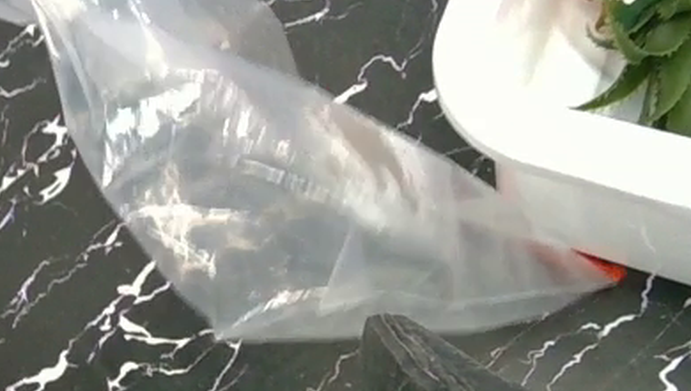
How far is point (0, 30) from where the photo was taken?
1.635 ft

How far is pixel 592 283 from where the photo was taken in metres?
0.380

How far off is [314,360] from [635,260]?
15.1 cm

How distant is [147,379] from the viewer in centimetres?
38.4

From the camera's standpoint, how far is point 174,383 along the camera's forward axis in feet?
1.253

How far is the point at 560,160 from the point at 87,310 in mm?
266

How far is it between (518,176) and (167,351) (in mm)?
193

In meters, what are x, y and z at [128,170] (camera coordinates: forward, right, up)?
(0.207, -0.060, 0.007)

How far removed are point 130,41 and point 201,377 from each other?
0.221m

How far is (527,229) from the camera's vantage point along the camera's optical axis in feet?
1.176

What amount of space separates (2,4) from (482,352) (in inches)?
10.33

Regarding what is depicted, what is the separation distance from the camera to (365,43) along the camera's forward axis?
0.457 m

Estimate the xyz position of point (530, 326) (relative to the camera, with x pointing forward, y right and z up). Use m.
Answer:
(0.377, 0.085, -0.062)

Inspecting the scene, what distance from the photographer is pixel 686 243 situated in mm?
322

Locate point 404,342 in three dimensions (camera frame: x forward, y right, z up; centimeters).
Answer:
(12.6, 0.9, -2.4)

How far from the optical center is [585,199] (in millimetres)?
320

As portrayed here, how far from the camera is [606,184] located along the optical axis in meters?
0.248

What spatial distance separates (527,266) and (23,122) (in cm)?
31.1
